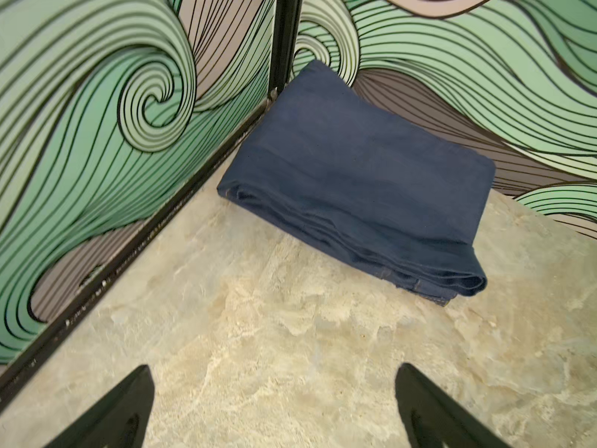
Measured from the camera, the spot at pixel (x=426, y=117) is 0.43 m away.
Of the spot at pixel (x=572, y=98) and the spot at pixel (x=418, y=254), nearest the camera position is the spot at pixel (x=418, y=254).
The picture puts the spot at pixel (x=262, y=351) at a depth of 0.25 m.
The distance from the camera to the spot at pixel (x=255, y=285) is 0.28 m.
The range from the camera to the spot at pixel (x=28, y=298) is 0.22 m.
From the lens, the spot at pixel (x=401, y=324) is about 0.30 m away.
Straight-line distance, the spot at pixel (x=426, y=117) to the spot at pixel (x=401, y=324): 0.31 m.
